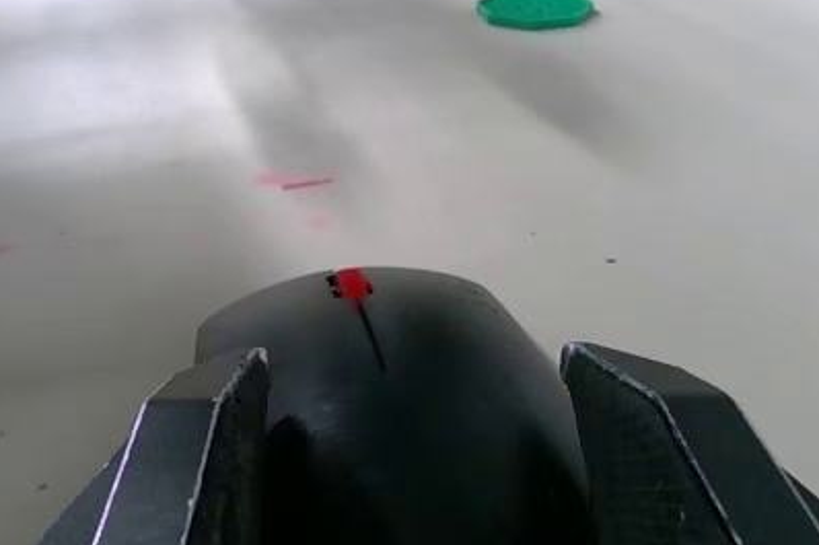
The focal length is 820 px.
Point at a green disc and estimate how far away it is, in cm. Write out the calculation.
Position in the image: (511, 7)
Edge pixels: (478, 9), (593, 9)
Size in pixels = 593 − 478 = 115 px
True size ≈ 4.4 cm
Depth = focal length × true size / size in pixels = 820 × 4.4 / 115 = 31.4 cm
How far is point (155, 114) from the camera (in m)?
0.260
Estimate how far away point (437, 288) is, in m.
0.132
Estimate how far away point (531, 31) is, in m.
0.302
